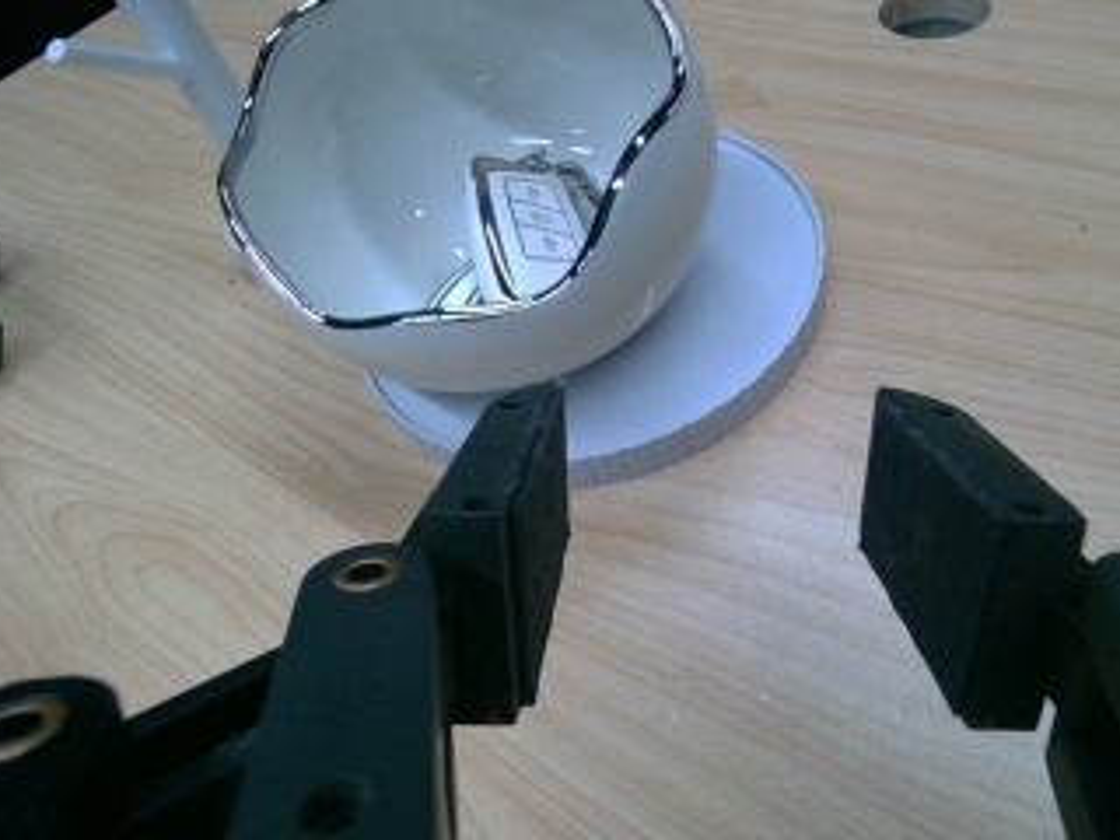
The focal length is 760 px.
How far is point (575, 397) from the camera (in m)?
0.236
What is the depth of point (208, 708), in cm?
6.6
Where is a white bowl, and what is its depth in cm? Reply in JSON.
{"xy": [470, 211], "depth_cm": 22.6}
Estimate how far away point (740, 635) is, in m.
0.197
